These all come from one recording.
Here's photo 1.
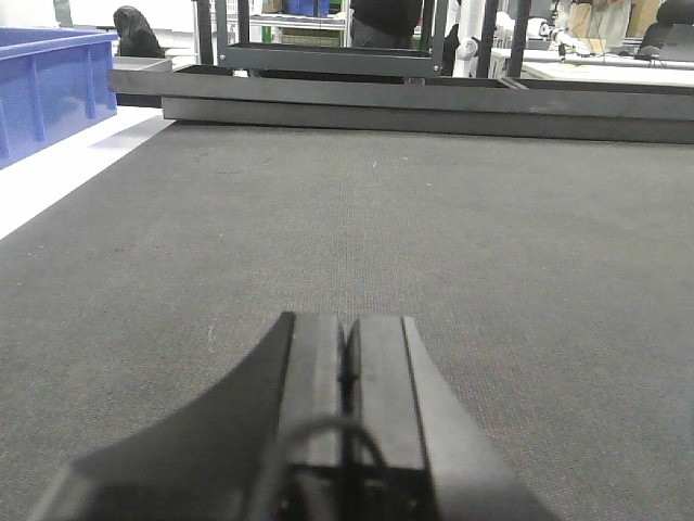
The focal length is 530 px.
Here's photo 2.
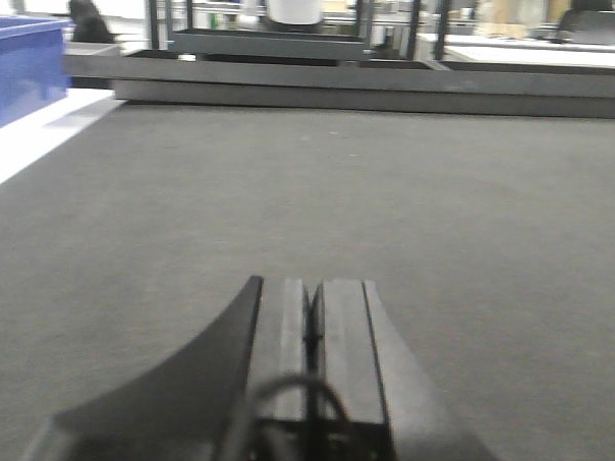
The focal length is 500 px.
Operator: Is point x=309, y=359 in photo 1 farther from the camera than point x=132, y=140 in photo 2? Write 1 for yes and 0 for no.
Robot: 0
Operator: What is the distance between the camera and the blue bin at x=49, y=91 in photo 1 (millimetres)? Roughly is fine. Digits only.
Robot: 927
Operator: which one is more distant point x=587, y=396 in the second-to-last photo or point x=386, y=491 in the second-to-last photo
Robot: point x=587, y=396 in the second-to-last photo
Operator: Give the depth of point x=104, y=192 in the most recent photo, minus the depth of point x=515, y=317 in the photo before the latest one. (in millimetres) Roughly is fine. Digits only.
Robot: 171
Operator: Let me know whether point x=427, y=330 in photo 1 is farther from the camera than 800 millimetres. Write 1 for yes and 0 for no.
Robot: 0
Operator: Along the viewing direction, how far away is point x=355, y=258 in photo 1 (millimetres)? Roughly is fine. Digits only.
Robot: 486
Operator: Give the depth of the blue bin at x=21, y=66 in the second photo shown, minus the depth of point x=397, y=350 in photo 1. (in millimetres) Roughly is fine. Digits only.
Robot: 867
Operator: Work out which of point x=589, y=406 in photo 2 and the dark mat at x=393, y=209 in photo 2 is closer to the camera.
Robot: point x=589, y=406 in photo 2
